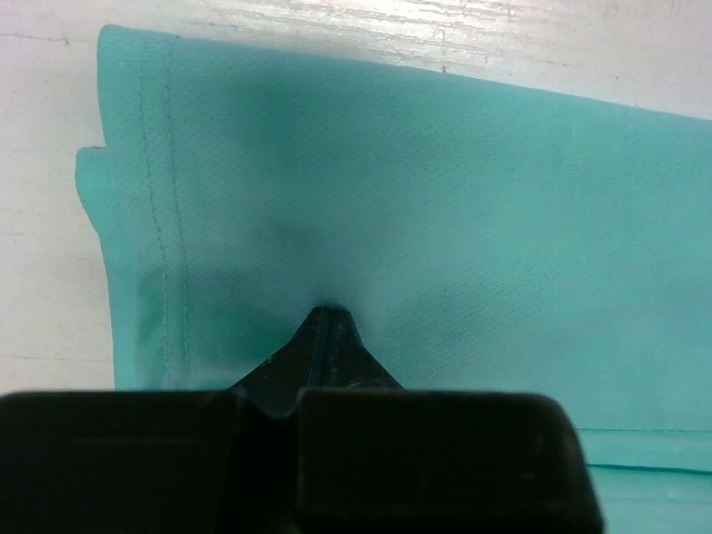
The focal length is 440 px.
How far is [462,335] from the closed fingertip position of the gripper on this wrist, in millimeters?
45

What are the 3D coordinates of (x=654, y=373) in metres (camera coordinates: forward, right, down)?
(0.162, 0.115, 0.038)

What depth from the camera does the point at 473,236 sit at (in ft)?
0.45

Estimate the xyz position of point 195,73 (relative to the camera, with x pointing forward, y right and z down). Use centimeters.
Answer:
(11.3, -4.0, -5.1)

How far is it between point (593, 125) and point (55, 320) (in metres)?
0.18

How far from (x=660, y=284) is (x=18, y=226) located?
0.674ft

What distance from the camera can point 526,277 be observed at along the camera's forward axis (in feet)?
0.47

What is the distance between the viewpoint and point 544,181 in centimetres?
12.9

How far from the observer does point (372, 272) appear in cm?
14.0

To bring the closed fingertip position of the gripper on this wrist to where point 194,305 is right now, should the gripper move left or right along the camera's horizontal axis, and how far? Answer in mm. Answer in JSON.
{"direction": "left", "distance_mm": 45}

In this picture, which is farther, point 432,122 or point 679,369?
point 679,369

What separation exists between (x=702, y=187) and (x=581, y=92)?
1.94 inches

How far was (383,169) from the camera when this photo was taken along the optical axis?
0.13 meters

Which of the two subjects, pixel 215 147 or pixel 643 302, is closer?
pixel 215 147

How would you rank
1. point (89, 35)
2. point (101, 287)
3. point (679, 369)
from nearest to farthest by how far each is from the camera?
1. point (89, 35)
2. point (101, 287)
3. point (679, 369)

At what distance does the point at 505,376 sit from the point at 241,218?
0.11 meters

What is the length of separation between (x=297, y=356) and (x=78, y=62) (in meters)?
0.09

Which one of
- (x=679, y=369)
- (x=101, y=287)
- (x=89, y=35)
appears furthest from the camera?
(x=679, y=369)

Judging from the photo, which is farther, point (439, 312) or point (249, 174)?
point (439, 312)

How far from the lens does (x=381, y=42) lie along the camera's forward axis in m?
0.11

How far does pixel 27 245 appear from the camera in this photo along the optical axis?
0.13 m

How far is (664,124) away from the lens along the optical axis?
0.405 feet

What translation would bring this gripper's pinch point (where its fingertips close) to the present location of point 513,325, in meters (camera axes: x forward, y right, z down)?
(0.001, 0.063, 0.002)

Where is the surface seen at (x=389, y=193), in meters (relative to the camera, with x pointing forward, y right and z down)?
(0.129, 0.013, -0.023)

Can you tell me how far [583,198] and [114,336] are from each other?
0.16m

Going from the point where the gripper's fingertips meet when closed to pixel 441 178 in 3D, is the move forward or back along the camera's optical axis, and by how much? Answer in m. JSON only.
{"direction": "back", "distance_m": 0.022}

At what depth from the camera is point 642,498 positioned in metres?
0.20
